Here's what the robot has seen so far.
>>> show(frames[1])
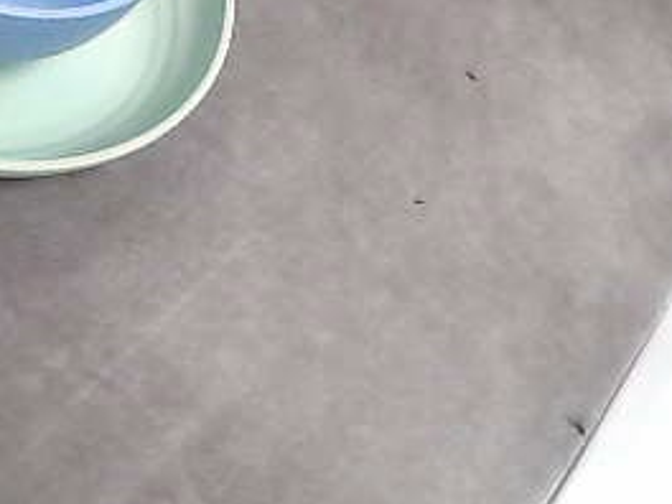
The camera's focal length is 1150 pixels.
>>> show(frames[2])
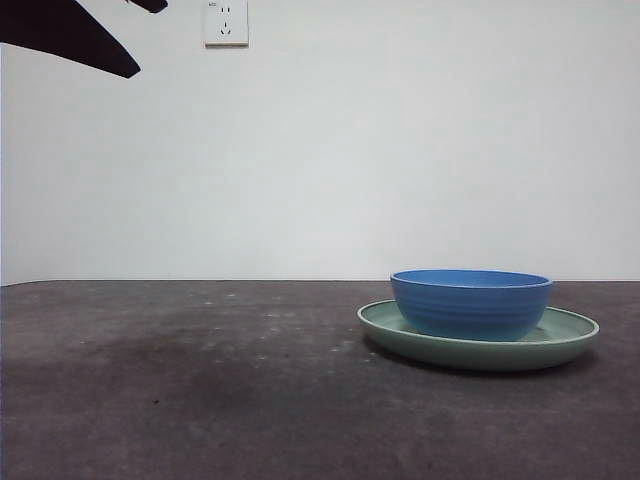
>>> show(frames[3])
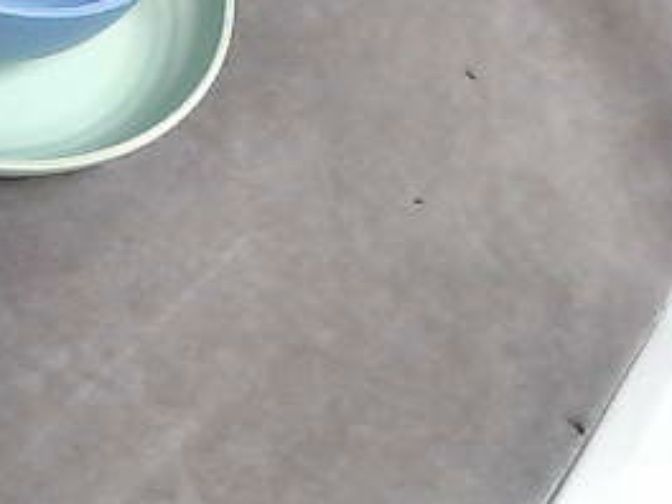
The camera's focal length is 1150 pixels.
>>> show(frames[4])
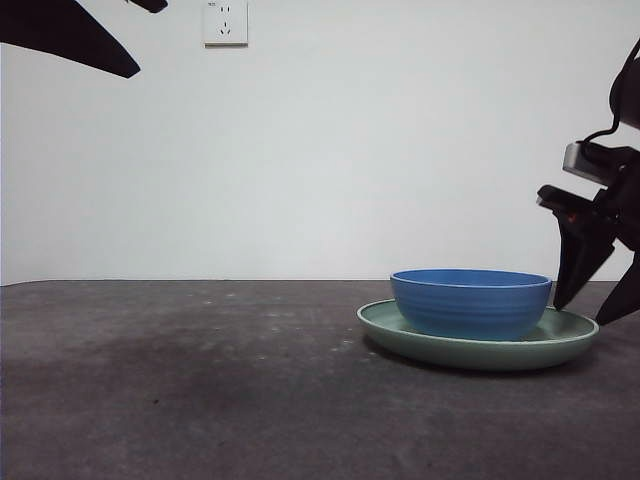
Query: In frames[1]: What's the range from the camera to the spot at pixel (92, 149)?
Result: 387 millimeters
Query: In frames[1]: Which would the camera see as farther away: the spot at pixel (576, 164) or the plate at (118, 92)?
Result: The spot at pixel (576, 164)
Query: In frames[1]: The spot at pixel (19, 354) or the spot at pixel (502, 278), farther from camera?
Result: The spot at pixel (502, 278)
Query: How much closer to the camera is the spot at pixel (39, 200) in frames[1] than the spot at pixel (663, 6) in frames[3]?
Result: 245 millimeters
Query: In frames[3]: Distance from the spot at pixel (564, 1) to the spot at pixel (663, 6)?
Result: 69 millimeters
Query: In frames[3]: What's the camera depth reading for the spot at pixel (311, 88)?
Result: 469 millimeters
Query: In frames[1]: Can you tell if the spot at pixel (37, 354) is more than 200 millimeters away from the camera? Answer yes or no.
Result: Yes
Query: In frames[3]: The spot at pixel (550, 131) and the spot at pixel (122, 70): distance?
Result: 203 millimeters
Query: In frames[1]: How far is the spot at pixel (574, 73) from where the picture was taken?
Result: 559 millimeters
